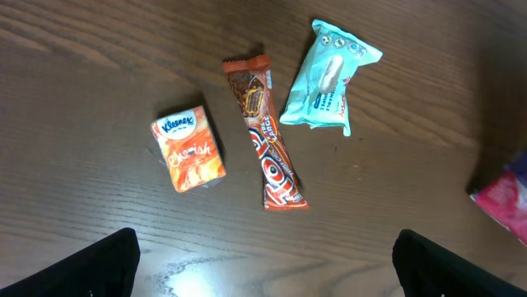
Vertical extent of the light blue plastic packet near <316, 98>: 4.8 cm
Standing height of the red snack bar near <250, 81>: 3.4 cm
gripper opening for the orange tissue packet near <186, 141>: 5.1 cm
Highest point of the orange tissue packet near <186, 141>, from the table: 3.6 cm
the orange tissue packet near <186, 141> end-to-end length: 7.3 cm
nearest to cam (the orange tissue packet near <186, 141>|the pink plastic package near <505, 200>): The orange tissue packet
